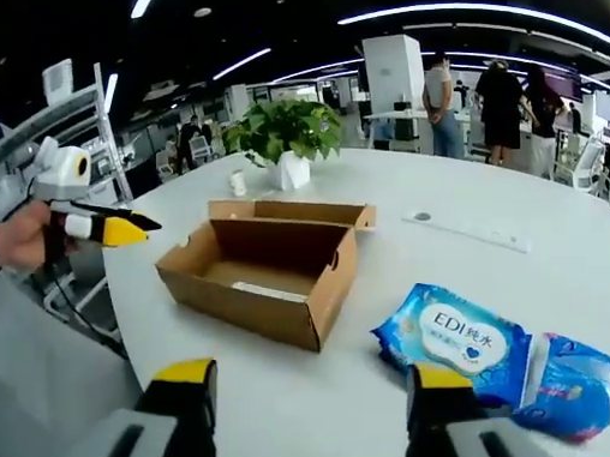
the blue soft pack near column 496, row 347 depth value: 0.19 metres
the surface at column 258, row 174 distance from lens: 1.10 metres
the surface at column 498, row 241 z distance from camera: 0.39 metres
Euclidean distance the surface at column 498, row 241 to the blue soft pack near column 496, row 347: 0.28 metres
estimated depth of the surface at column 245, row 299: 0.28 metres
depth of the surface at column 348, row 269: 0.34 metres
